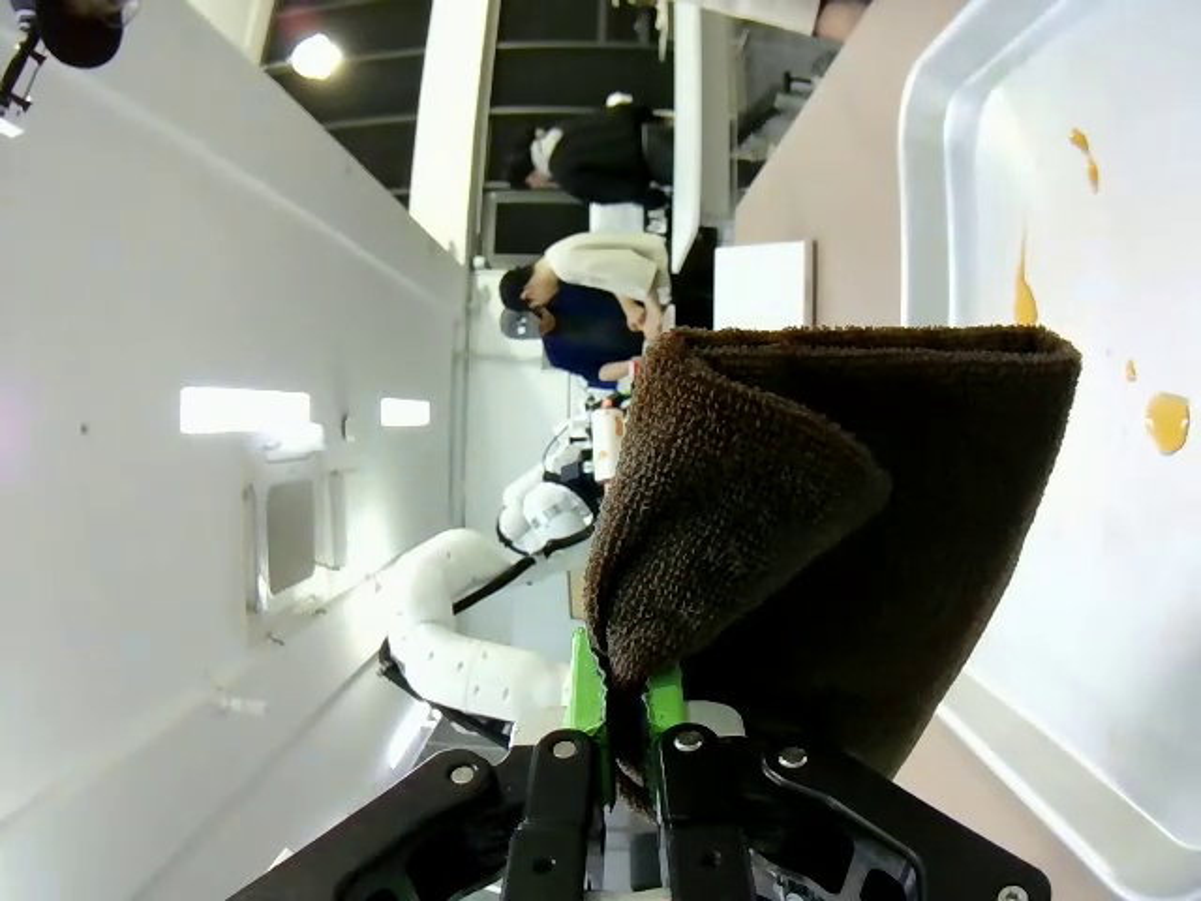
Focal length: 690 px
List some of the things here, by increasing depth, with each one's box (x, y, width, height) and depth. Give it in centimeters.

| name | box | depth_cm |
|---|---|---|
| white tray | [901, 0, 300, 899] | 21.9 |
| white box | [713, 242, 101, 88] | 68.2 |

